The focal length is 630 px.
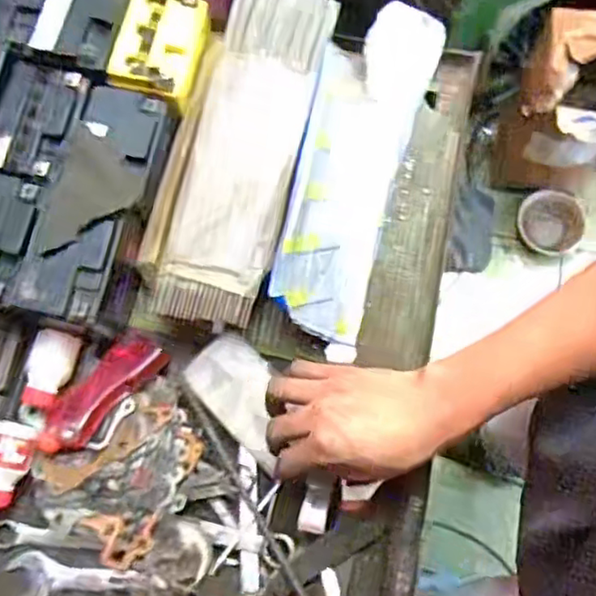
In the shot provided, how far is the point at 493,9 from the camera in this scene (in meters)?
1.085

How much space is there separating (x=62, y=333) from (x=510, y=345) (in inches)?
14.99

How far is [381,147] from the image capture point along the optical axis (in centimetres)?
63.2

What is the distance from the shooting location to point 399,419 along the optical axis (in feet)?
1.461

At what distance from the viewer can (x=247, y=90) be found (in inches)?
22.86

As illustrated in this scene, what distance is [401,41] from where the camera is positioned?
25.35 inches

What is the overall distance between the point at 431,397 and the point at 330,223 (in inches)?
8.62

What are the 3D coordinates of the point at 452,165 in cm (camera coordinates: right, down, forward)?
(16.0, -13.7, 64.6)

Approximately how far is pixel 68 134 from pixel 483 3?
2.675 ft

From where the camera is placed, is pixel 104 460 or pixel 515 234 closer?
pixel 104 460

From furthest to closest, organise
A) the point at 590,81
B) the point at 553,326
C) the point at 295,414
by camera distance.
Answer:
the point at 590,81
the point at 295,414
the point at 553,326

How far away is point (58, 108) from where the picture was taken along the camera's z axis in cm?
56.6

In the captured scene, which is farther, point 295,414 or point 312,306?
point 312,306

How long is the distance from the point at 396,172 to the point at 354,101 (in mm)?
83

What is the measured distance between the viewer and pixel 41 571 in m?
0.552

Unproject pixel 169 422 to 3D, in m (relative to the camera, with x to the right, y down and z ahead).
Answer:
(-0.112, 0.108, 0.562)

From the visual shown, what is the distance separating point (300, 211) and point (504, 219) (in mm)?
888

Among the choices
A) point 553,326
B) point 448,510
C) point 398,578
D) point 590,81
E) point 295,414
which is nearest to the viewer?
point 553,326

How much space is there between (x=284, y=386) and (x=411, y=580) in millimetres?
199

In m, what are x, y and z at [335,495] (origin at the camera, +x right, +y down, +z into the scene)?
(0.033, 0.170, 0.550)

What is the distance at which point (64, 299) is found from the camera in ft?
1.685

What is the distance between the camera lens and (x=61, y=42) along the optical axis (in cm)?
57.8

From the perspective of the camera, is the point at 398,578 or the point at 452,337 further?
the point at 452,337
